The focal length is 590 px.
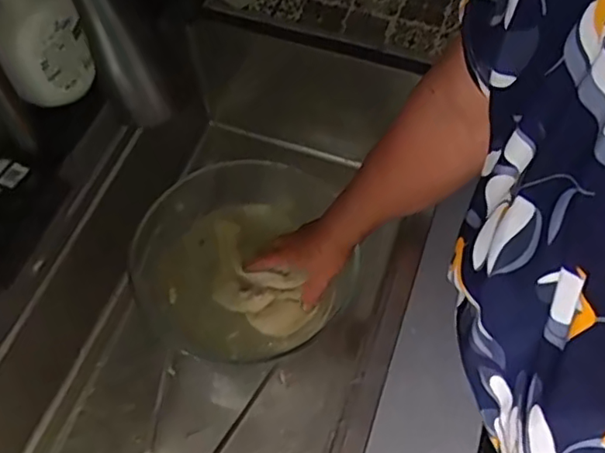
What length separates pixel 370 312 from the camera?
750mm

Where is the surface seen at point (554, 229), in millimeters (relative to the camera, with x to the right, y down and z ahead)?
(117, 1, 272)

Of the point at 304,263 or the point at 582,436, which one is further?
the point at 304,263

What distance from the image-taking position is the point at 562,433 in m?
0.275

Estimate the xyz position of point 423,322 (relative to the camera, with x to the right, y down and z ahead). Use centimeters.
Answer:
(11.3, 8.9, 54.1)

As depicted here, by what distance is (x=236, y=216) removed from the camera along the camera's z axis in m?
0.790

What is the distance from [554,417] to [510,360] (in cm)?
7.4

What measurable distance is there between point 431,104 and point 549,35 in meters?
0.177

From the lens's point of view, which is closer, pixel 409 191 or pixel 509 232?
pixel 509 232

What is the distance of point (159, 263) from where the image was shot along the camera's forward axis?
0.764 m

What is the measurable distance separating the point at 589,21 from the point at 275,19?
0.551 m

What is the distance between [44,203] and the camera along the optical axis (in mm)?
582

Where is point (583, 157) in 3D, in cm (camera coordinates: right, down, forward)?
(12.1, -3.0, 25.2)

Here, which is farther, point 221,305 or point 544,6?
point 221,305

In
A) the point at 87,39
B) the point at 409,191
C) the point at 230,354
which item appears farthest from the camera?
the point at 230,354

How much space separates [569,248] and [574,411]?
7.5 cm

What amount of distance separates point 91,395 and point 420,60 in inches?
22.55

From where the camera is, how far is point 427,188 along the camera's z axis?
1.722 ft

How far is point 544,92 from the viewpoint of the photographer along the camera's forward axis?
0.282 metres

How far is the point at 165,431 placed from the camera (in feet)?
2.312

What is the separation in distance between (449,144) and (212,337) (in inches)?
15.65

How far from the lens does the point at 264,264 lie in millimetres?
704

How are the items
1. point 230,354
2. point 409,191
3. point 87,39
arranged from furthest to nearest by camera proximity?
point 230,354
point 87,39
point 409,191
